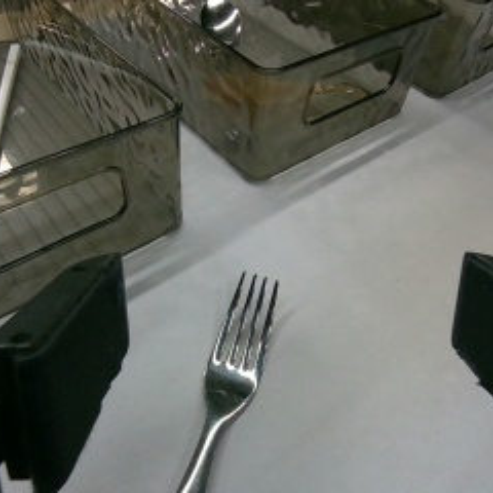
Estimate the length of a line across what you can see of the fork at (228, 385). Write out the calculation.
True size ≈ 2.2 cm
Opposite edges: (206, 380), (255, 392)
Size in the image = √((255 − 206)² + (392 − 380)²) = 50 px
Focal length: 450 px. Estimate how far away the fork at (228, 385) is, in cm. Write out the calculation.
Depth = focal length × true size / size in the image = 450 × 2.2 / 50 = 19.8 cm
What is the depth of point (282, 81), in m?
0.227
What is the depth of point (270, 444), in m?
0.179
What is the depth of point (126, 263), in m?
0.231
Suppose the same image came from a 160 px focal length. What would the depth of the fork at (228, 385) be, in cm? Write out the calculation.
Depth = focal length × true size / size in the image = 160 × 2.2 / 50 = 7.0 cm
